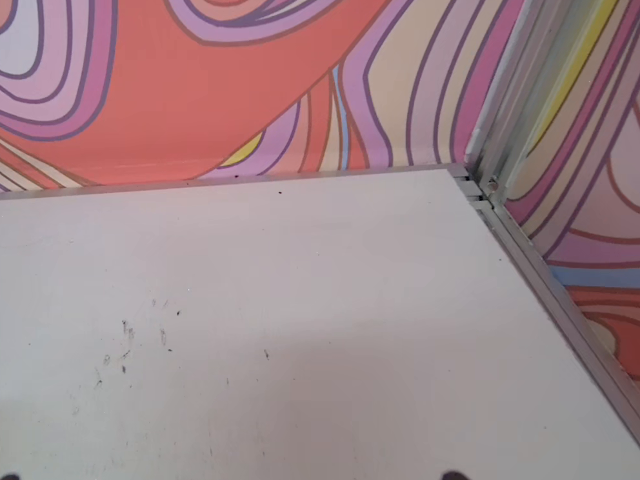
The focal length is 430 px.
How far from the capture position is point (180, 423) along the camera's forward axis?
0.250 m

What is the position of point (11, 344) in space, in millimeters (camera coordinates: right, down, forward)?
(-215, 69, 265)

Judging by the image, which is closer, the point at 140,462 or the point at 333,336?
the point at 140,462

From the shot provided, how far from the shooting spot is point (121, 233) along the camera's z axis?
0.352 m

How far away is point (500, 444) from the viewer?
27.5cm

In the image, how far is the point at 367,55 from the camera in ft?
1.341

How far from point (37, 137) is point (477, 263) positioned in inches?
15.96

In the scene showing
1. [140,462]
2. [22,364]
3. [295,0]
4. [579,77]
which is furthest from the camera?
[579,77]

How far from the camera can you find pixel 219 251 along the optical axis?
0.353 metres

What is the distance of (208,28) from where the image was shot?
360 millimetres

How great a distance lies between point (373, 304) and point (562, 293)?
17.3 centimetres

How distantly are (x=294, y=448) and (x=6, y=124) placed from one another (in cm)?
37.0

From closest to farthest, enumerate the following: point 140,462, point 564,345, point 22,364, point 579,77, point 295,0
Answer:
point 140,462 → point 22,364 → point 564,345 → point 295,0 → point 579,77

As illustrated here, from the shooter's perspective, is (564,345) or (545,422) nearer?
(545,422)

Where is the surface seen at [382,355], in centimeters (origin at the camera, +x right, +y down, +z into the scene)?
(3.8, 7.3, 30.6)

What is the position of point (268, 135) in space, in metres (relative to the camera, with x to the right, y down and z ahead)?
(-0.055, -0.097, 0.434)

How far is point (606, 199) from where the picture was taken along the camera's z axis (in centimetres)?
38.9

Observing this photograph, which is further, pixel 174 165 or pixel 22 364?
pixel 174 165

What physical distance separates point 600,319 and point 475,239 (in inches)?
4.26

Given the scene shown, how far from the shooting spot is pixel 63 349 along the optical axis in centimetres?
27.0

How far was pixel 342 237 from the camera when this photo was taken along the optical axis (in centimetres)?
37.9

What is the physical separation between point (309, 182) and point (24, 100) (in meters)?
0.275

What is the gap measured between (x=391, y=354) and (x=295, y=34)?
25.9cm
